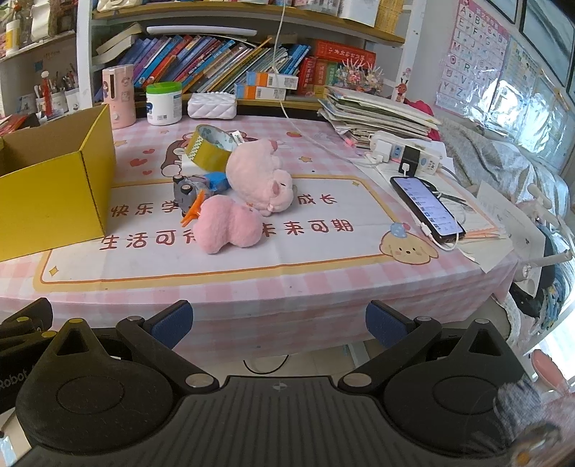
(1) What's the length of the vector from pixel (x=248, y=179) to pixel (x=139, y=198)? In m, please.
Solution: 0.164 m
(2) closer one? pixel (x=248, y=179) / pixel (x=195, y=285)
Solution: pixel (x=195, y=285)
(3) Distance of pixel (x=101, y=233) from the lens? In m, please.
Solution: 0.278 m
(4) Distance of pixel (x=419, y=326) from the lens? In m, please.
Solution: 0.085 m
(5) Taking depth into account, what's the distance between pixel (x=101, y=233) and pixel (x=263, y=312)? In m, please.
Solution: 0.218 m
